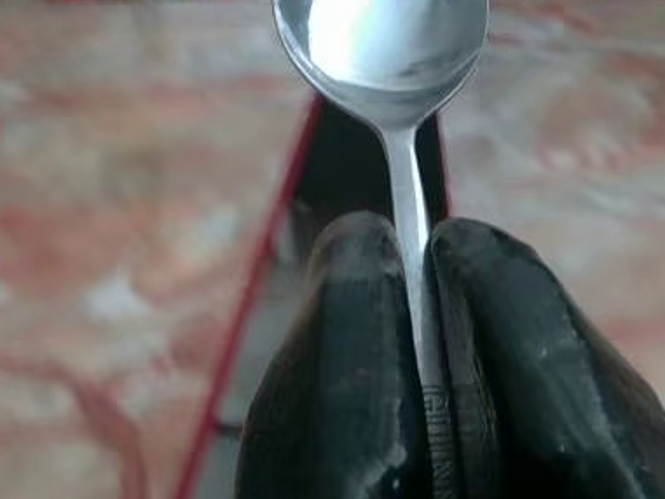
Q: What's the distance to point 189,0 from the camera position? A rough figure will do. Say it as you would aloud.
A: ninety centimetres
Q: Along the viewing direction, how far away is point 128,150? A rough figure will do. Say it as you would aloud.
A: forty-nine centimetres
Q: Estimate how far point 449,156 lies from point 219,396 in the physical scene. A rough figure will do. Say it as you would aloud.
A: twenty-three centimetres
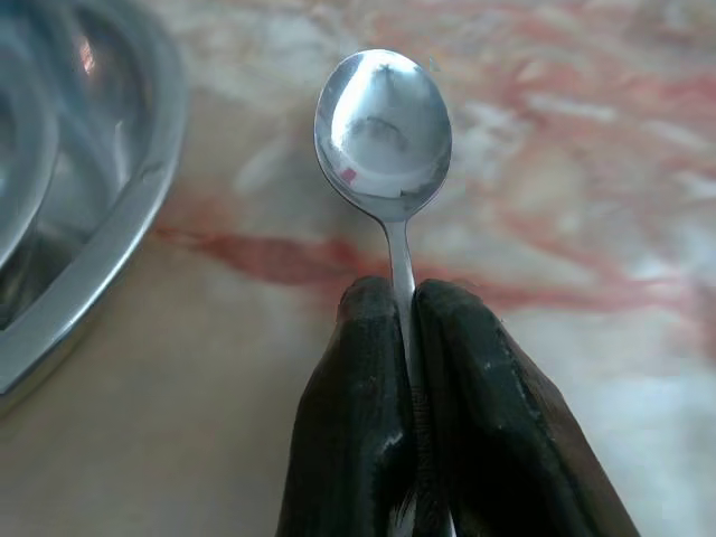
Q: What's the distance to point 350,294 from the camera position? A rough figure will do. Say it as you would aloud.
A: nine centimetres
